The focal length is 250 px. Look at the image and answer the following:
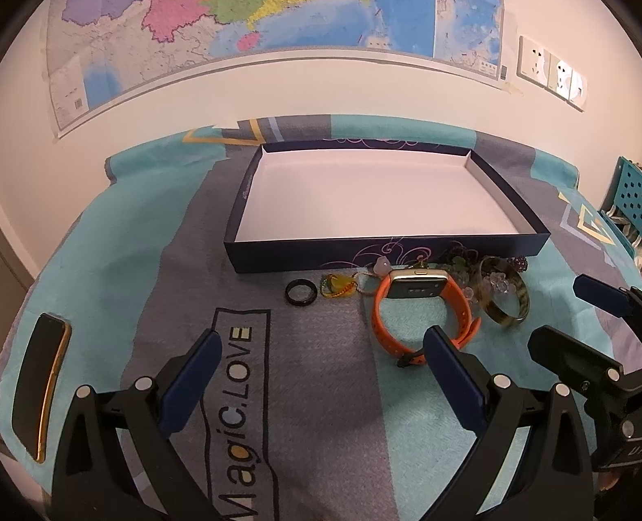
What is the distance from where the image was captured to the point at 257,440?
0.343 ft

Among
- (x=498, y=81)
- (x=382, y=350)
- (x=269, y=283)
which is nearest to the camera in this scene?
(x=382, y=350)

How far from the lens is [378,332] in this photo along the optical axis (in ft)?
0.455

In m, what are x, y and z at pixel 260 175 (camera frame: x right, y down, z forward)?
(-0.071, -0.098, 0.274)

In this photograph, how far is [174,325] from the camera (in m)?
0.150

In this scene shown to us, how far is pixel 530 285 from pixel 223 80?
46.6 centimetres

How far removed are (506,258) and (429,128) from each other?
256 mm

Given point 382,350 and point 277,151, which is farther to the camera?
point 277,151

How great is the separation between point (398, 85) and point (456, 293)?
1.077 feet

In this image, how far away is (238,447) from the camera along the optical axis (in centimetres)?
10.0

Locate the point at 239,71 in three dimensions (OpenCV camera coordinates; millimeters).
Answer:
(-122, -282, 282)

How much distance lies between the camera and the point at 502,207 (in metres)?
0.242

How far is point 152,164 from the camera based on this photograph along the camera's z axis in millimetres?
344

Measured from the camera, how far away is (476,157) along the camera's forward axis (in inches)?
11.13

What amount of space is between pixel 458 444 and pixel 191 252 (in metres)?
0.241

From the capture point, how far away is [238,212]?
0.644 ft

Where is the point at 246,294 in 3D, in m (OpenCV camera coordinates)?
(-0.053, 0.024, 0.171)

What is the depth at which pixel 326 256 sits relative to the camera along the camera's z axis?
175 mm

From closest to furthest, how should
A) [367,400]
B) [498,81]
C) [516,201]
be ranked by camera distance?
[367,400], [516,201], [498,81]

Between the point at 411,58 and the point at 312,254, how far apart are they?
344mm

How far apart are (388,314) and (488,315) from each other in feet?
0.244

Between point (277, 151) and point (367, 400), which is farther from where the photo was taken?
point (277, 151)

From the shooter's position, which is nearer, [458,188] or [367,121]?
[458,188]
